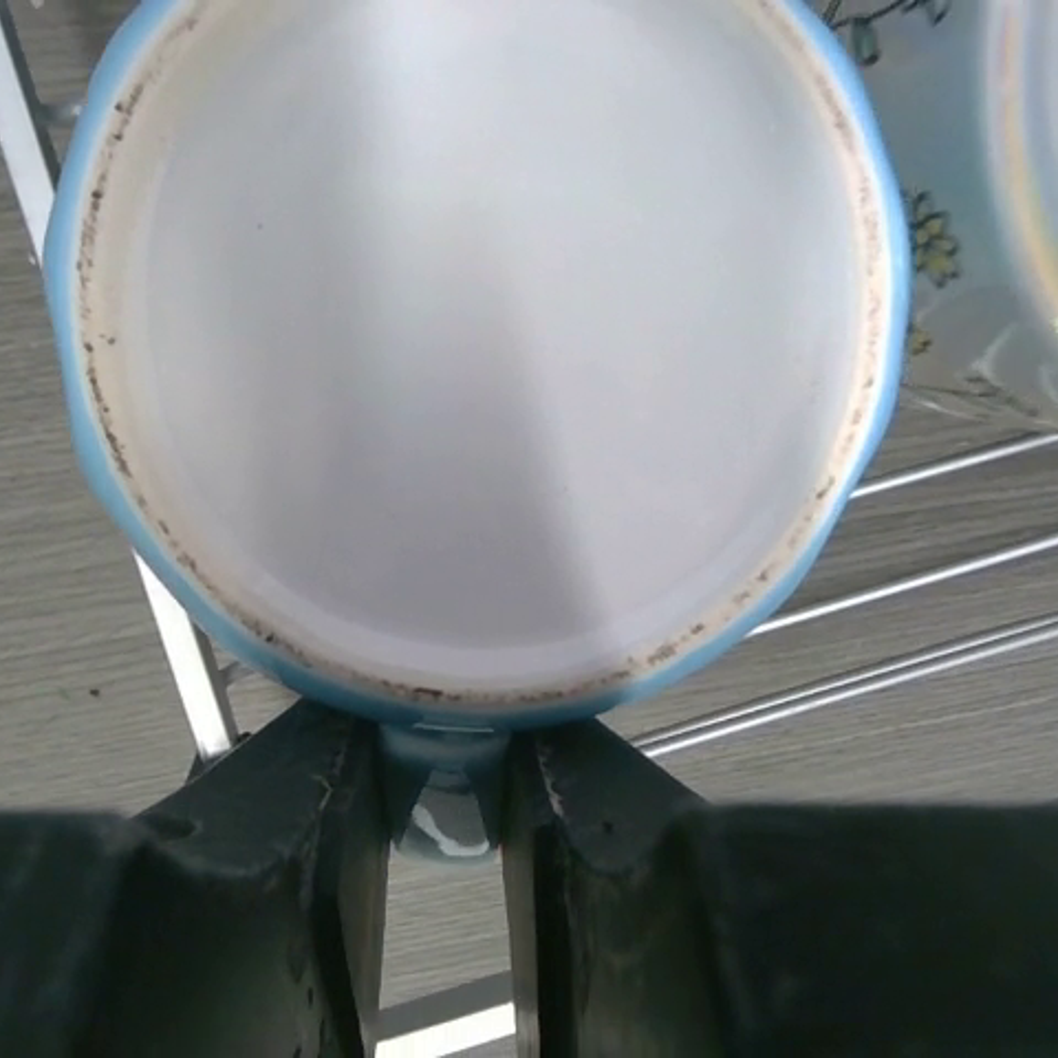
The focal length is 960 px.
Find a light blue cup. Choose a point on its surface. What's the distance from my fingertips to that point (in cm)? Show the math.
Where the fingertips would meet: at (445, 656), depth ≈ 14.9 cm
Light blue cup: at (479, 263), depth ≈ 8.0 cm
Ahead = object depth - fingertip depth = 8.0 - 14.9 = -6.9 cm
Right of the fingertips ≈ 0.4 cm
Down from the fingertips ≈ -4.1 cm
Distance = √(ahead² + right² + down²) = √((-6.9)² + 0.4² + (-4.1)²) = 8.0 cm
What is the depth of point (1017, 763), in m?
0.285
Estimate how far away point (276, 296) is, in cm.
8.1
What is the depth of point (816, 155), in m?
0.080
